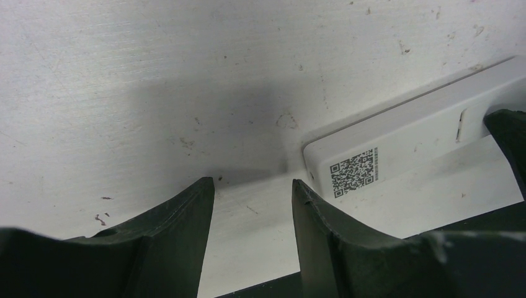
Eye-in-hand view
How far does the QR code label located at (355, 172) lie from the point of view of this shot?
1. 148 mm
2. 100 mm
1

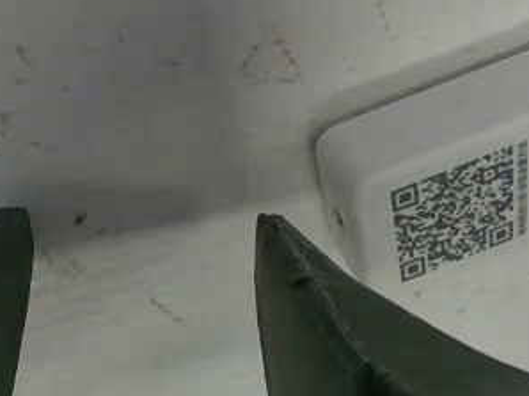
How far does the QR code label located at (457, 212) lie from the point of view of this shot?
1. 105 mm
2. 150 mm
2

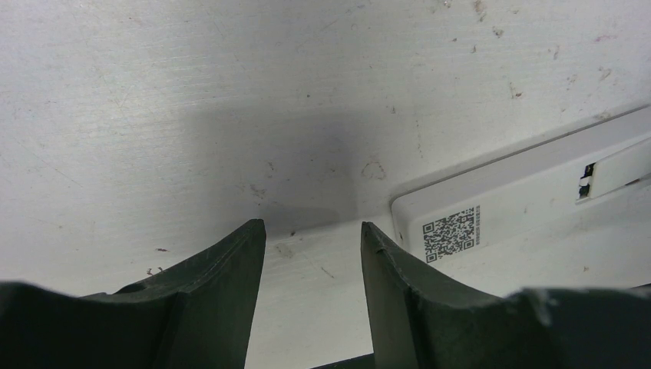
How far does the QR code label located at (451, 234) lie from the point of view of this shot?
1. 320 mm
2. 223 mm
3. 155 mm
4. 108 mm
3

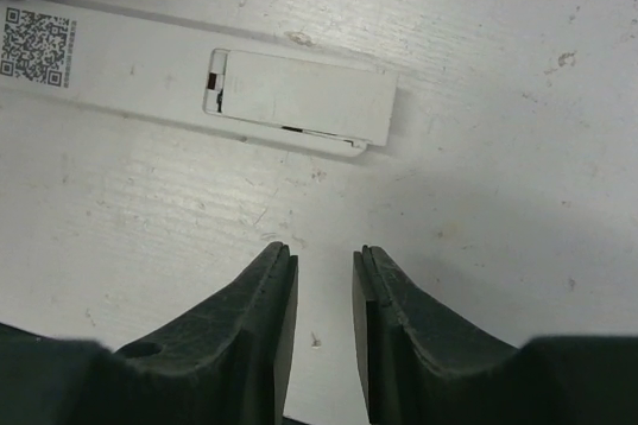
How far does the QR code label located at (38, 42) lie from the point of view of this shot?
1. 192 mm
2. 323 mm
1

